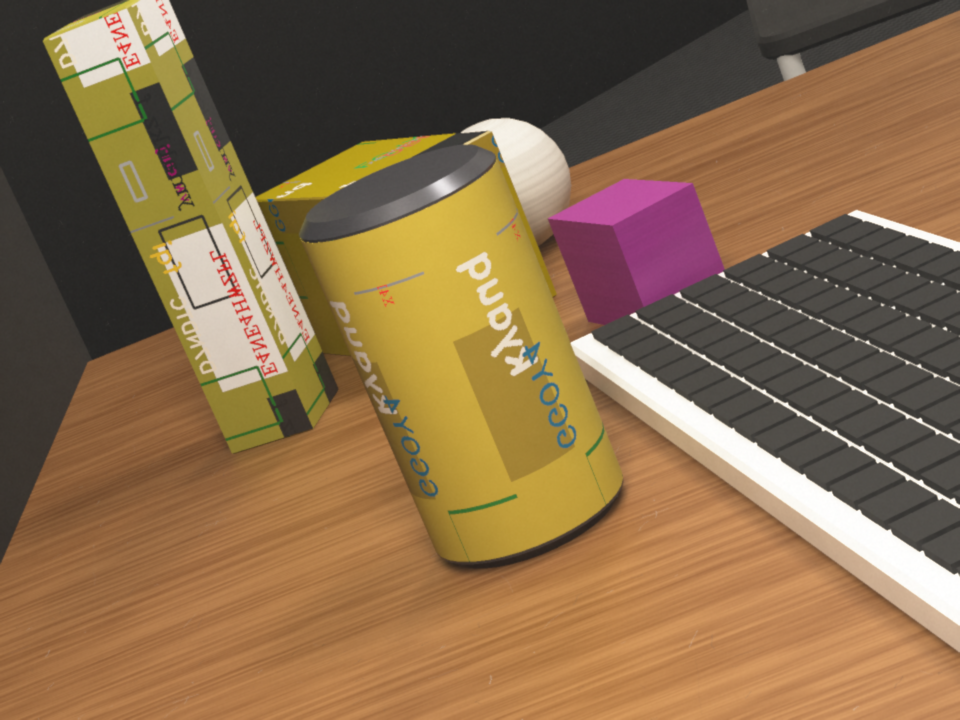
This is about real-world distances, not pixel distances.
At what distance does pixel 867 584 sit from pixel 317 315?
0.462 meters

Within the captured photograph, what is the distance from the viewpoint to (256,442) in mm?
865

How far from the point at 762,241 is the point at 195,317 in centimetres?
24.1

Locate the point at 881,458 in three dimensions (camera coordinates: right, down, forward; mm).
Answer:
(112, 28, 571)

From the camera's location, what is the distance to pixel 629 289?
801 millimetres

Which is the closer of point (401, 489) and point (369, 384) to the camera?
point (369, 384)

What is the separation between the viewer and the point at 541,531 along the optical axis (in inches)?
24.91

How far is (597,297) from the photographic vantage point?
32.71 inches

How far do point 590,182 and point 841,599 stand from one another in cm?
57.3

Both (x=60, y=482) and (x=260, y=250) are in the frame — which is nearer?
(x=260, y=250)

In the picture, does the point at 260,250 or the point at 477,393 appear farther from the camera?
the point at 260,250

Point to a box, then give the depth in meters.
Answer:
[194,220], 0.833 meters

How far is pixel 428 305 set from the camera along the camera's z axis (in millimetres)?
610

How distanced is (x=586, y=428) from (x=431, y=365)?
0.187ft

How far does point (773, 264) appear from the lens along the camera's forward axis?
767mm

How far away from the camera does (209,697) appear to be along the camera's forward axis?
2.084ft

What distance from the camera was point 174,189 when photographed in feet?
2.722

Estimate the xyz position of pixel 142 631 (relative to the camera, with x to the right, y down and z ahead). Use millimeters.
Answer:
(-118, 95, 713)
